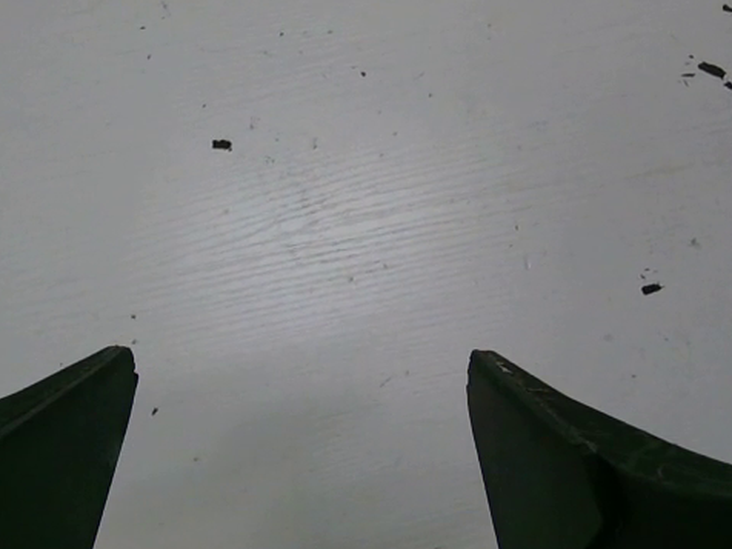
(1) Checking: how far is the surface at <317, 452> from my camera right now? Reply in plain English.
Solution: It's 292 mm away.
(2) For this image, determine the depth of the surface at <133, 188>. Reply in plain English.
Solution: 310 mm or so.
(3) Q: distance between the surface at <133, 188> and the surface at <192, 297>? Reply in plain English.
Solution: About 67 mm, straight-line.
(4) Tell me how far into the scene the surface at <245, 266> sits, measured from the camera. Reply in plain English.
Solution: Its depth is about 307 mm.
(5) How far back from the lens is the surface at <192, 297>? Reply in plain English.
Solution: Looks like 301 mm.
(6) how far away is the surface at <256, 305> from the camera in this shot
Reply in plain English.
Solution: About 303 mm from the camera.
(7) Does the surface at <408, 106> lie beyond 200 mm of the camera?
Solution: Yes.
